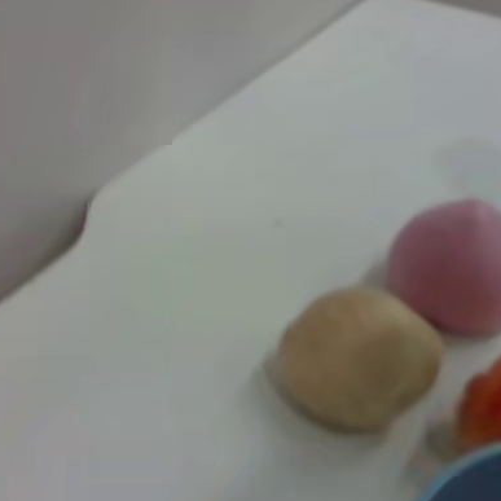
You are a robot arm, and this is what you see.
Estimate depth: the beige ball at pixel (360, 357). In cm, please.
29 cm.
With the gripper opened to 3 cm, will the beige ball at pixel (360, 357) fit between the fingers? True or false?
False.
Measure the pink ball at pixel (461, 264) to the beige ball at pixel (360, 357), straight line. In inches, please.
3 in.
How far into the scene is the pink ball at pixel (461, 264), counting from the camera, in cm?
34 cm.
